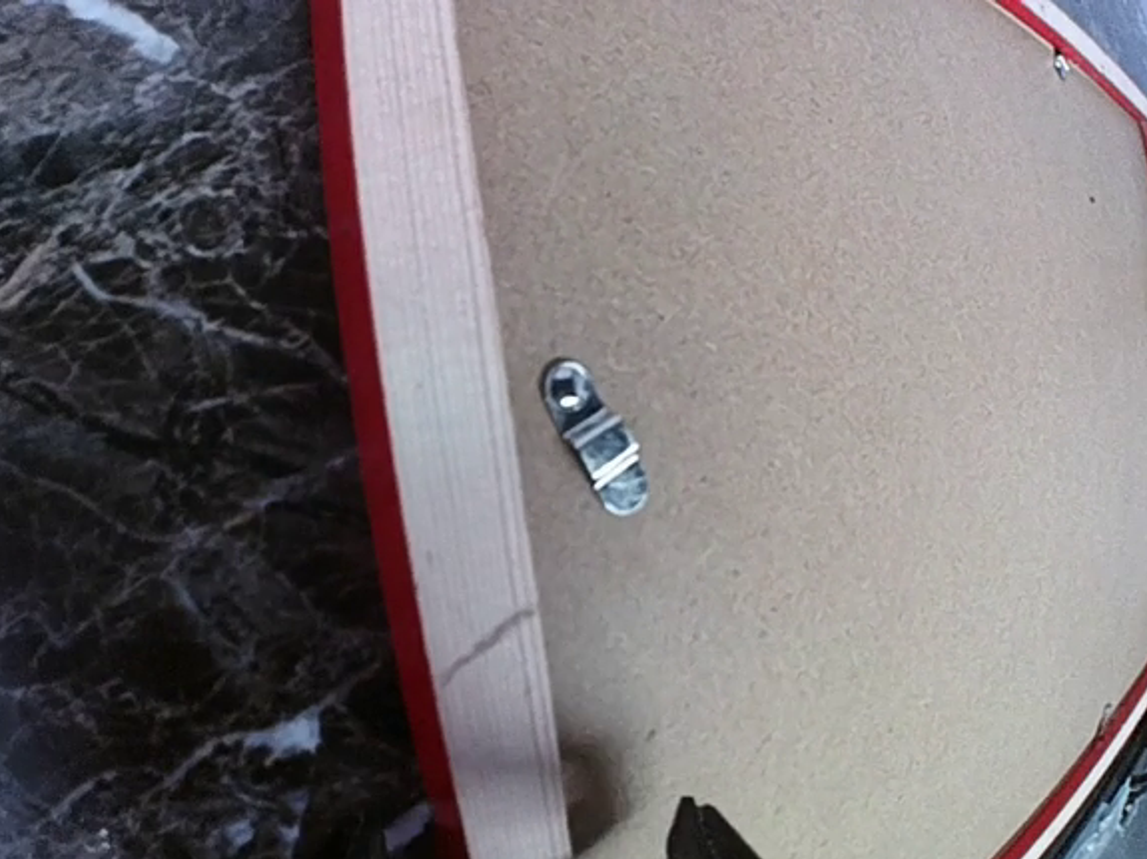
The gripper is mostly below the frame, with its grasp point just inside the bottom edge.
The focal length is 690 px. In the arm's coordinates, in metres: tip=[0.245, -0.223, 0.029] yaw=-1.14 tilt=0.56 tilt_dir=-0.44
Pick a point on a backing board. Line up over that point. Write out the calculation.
Backing board: pixel (850, 397)
Where the gripper would land: (515, 828)
Offset right in the image ≈ 0.077 m
Offset up in the image ≈ 0.067 m
Image right, in the arm's axes = (cos(yaw), sin(yaw)) = (cos(-1.14), sin(-1.14)) = (0.418, -0.909)
Image up, in the arm's axes = (-sin(yaw), cos(yaw)) = (0.909, 0.418)
Move = offset right × image right + offset up × image up = 0.077 × (0.418, -0.909) + 0.067 × (0.909, 0.418) = (0.093, -0.042) m
New position = tip + move = (0.245, -0.223) + (0.093, -0.042) = (0.338, -0.265) m
Distance to move = √(0.093² + (-0.042)²) = 0.102 m
Lined up before moving (within 0.02 m)? 0.102 ≥ 0.02, so no
